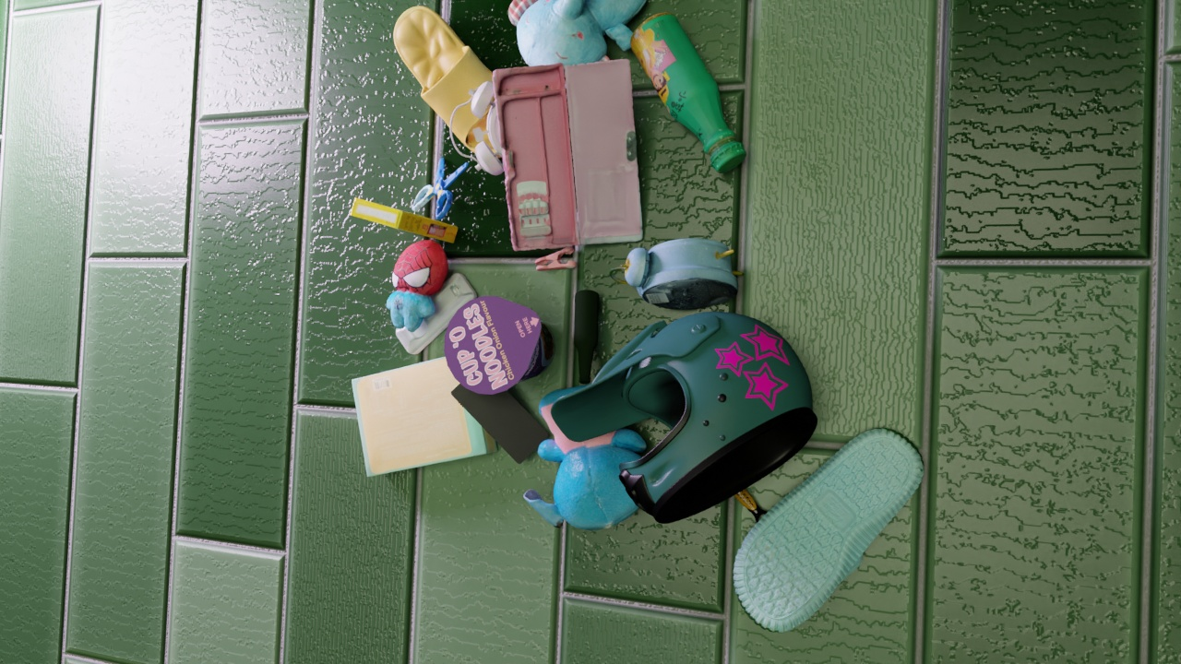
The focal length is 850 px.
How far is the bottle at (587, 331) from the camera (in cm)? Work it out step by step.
Edges: (587, 289), (584, 384)
Real size parallel to the image plane ≈ 12.3 cm
Size in the image = √((587 - 584)² + (384 - 289)²) = 95 px
Depth = focal length · real size / size in the image = 850 · 12.3 / 95 = 110.1 cm
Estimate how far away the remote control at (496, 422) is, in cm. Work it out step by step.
Edges: (458, 384), (530, 457)
Real size parallel to the image plane ≈ 13.7 cm
Size in the image = √((530 - 458)² + (457 - 384)²) = 103 px
Depth = focal length · real size / size in the image = 850 · 13.7 / 103 = 113.1 cm
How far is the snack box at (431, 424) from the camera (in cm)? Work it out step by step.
Edges: (364, 463), (491, 439)
Real size parallel to the image plane ≈ 18.1 cm
Size in the image = √((491 - 364)² + (463 - 439)²) = 129 px
Depth = focal length · real size / size in the image = 850 · 18.1 / 129 = 119.3 cm
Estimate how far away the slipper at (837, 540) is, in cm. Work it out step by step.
Edges: (903, 437), (746, 612)
Real size parallel to the image plane ≈ 27.4 cm
Size in the image = √((903 - 746)² + (612 - 437)²) = 235 px
Depth = focal length · real size / size in the image = 850 · 27.4 / 235 = 99.1 cm
